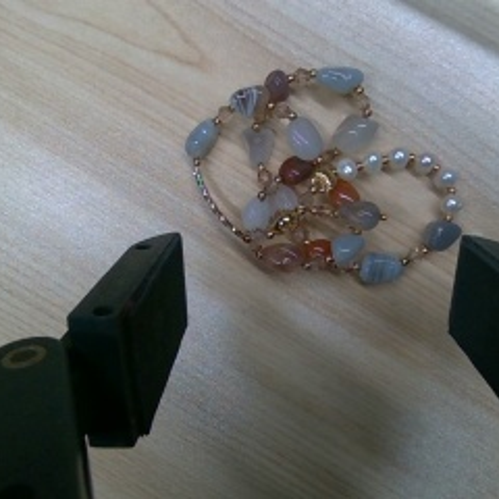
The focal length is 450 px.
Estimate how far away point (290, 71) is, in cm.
11.8
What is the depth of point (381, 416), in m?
0.124
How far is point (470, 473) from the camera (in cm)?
12.4
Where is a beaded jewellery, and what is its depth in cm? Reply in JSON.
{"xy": [306, 194], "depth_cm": 11.6}
